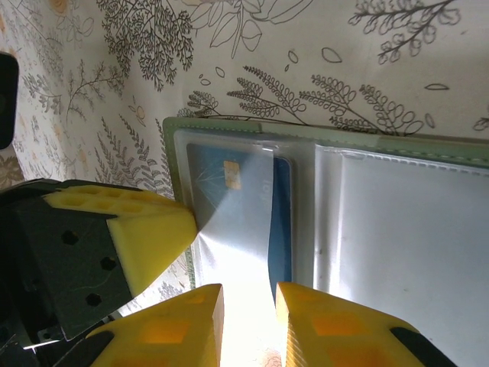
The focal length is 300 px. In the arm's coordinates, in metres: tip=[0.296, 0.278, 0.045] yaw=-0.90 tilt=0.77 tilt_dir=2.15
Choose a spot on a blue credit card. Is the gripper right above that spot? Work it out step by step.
Blue credit card: pixel (283, 222)
Where the gripper would land: (295, 262)
Error right in the picture: about -0.005 m
Error up in the picture: about 0.016 m
Picture right, in the arm's axes = (cos(yaw), sin(yaw)) = (cos(-0.90), sin(-0.90)) = (0.622, -0.783)
Picture up, in the arm's axes = (-sin(yaw), cos(yaw)) = (0.783, 0.622)
Move = error right * picture right + error up * picture up = -0.005 * (0.622, -0.783) + 0.016 * (0.783, 0.622) = (0.009, 0.014) m
Goal = tip + move = (0.296, 0.278) + (0.009, 0.014) = (0.305, 0.292) m
Length of the move = sqrt(0.009^2 + 0.014^2) = 0.017 m
Lined up (within 0.02 m)? 0.017 < 0.02, so yes
